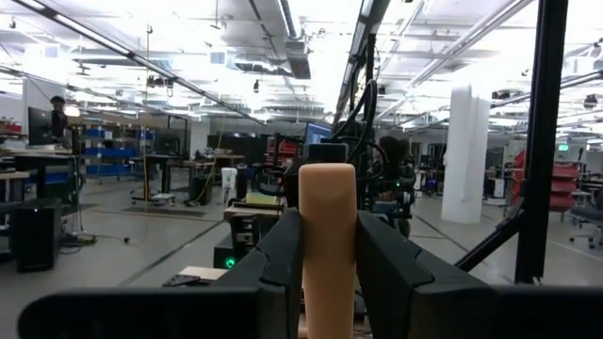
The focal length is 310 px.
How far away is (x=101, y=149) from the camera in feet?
17.38

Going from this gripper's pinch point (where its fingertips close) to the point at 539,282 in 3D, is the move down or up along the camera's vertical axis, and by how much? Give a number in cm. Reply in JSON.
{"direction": "down", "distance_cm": 19.4}

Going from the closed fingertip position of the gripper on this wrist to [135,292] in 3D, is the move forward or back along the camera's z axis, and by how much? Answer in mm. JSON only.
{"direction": "back", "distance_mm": 75}

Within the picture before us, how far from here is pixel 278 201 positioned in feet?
6.12

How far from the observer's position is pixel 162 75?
544.4 cm

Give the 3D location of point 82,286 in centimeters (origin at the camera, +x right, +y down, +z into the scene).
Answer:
(-178.8, 92.8, 244.0)

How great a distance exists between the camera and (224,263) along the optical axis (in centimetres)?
208.6

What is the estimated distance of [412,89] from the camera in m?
5.70

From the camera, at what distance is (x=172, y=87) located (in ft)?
18.45

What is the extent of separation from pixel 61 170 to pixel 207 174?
249.2 cm

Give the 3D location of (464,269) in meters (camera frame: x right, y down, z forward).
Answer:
(0.318, 0.194, 0.601)

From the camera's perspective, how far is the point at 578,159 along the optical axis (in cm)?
530.2

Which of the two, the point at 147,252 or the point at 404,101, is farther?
the point at 404,101

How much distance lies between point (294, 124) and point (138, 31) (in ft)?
9.79

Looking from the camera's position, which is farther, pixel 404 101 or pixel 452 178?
pixel 404 101

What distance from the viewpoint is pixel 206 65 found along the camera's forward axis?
18.021ft

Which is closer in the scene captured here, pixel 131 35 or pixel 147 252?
pixel 147 252

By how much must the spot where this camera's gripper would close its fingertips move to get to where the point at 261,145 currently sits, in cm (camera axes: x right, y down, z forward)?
(-80.9, -52.4, 570.4)

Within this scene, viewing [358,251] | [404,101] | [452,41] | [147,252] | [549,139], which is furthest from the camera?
[404,101]

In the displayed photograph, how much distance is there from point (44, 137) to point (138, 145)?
7.225 feet

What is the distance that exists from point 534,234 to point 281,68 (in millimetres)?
5311

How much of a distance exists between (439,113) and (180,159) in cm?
497.5

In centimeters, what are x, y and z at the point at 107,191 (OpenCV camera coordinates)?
(-367.5, 36.9, 568.7)

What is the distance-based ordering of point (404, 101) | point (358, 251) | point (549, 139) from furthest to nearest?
point (404, 101) > point (549, 139) > point (358, 251)

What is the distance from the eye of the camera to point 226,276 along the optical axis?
0.201ft

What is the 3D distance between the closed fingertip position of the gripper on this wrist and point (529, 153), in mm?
646

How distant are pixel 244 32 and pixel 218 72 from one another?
4.104 ft
